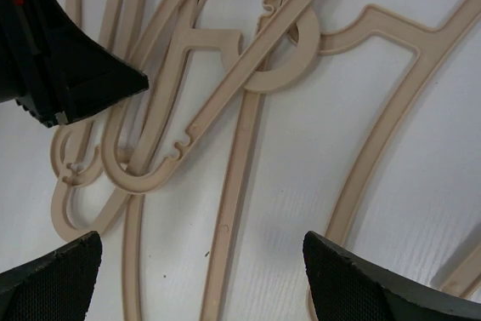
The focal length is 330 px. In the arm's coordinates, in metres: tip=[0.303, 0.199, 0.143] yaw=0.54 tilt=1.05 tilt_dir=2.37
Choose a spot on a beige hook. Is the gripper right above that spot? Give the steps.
Beige hook: pixel (432, 45)
Spot straight below the gripper: (267, 236)
Offset right in the picture ≈ 0.120 m
Offset up in the picture ≈ 0.130 m
Picture right, in the arm's axes = (cos(yaw), sin(yaw)) = (cos(0.54), sin(0.54)) = (0.858, 0.514)
Picture up, in the arm's axes = (-sin(yaw), cos(yaw)) = (-0.514, 0.858)
Move = offset right × picture right + offset up × picture up = 0.120 × (0.858, 0.514) + 0.130 × (-0.514, 0.858) = (0.036, 0.173) m
New position = tip + move = (0.303, 0.199) + (0.036, 0.173) = (0.339, 0.372) m
Length of the move = √(0.036² + 0.173²) = 0.177 m
Lined up (within 0.02 m)? 0.177 ≥ 0.02, so no
